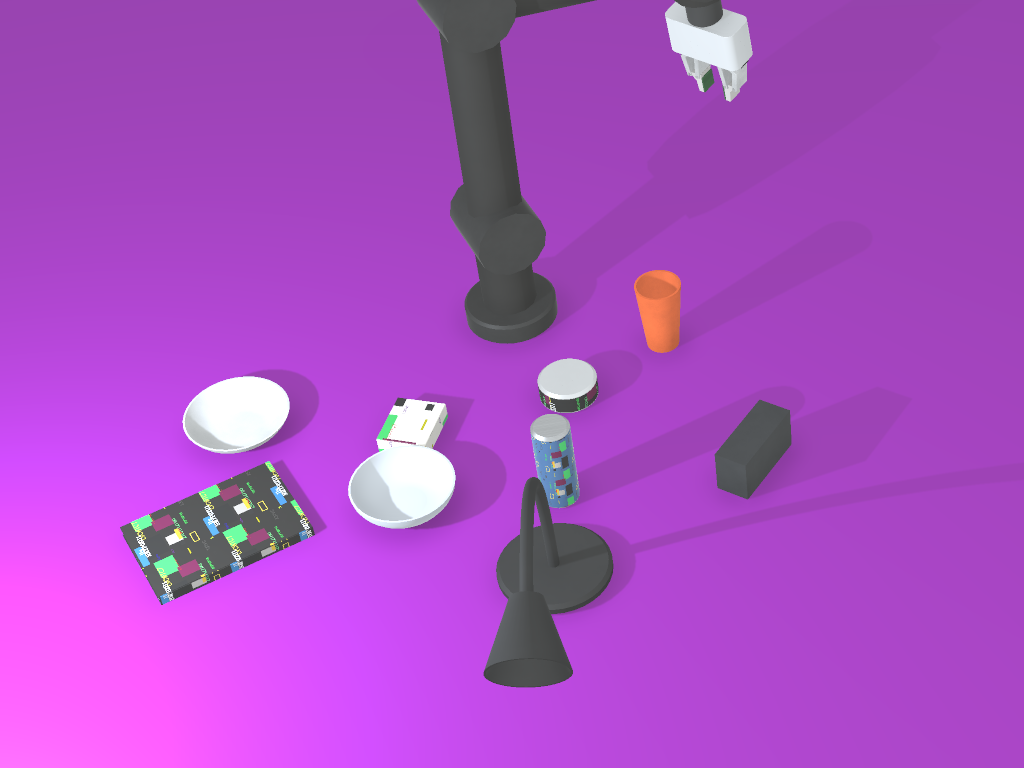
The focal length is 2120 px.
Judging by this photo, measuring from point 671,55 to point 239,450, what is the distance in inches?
44.61

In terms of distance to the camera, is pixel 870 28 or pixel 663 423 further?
pixel 870 28

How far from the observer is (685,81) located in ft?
11.740

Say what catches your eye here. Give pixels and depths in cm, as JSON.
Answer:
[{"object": "bowl", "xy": [236, 414], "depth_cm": 309.2}]

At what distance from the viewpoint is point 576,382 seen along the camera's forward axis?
9.860 ft

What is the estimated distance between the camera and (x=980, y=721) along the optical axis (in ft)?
8.292

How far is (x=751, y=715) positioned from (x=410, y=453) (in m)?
0.646

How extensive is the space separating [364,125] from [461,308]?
1.756 feet

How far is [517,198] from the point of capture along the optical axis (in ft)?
9.893

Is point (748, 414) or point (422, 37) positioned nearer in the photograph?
point (748, 414)

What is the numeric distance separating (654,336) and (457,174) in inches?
22.47

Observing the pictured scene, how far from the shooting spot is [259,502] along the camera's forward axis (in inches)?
115.49

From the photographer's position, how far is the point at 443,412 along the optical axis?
118.76 inches

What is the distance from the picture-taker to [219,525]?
2910mm

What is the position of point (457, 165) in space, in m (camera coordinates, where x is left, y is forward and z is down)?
(0.090, 3.483, -0.359)

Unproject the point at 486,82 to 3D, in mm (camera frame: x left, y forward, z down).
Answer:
(34, 2863, -407)

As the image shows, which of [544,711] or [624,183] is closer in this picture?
[544,711]

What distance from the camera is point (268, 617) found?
279.4cm
